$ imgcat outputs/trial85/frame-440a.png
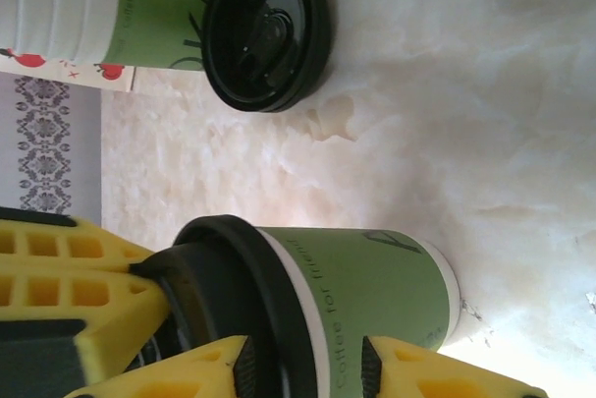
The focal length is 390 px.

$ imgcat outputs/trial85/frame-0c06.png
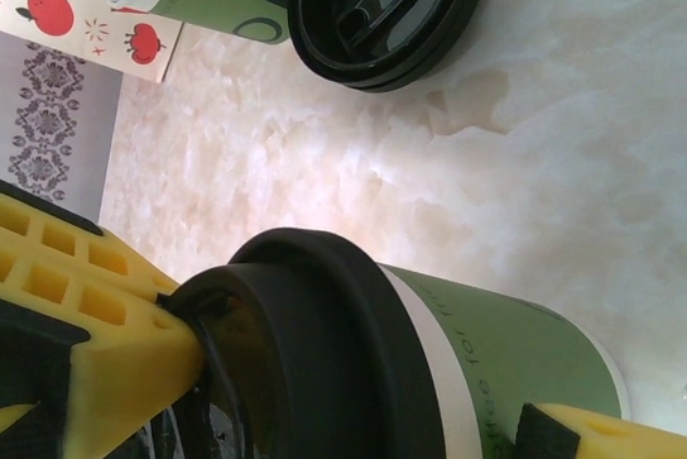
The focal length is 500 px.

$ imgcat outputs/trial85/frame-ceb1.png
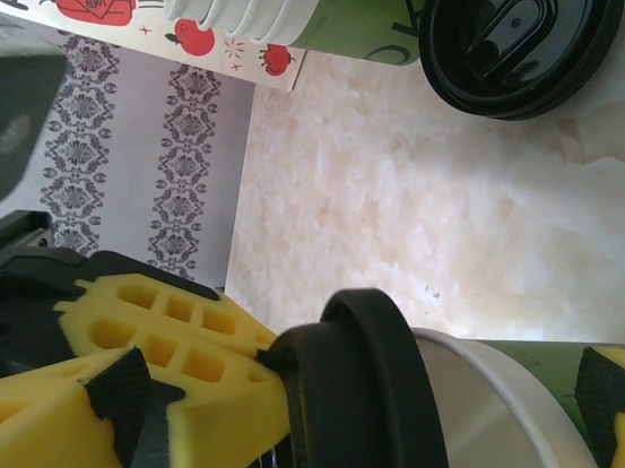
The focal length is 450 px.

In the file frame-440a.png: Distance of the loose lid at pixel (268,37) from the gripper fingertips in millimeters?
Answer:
About 206 millimetres
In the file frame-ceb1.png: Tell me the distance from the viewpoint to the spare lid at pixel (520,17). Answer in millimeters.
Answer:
About 204 millimetres
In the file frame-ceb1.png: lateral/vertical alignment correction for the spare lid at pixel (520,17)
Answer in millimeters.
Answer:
73 millimetres to the right / 61 millimetres up
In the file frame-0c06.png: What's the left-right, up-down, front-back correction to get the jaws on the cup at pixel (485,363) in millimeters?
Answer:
40 millimetres to the right / 7 millimetres up / 10 millimetres forward
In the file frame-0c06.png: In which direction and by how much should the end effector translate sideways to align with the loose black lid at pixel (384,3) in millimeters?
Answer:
46 millimetres to the right
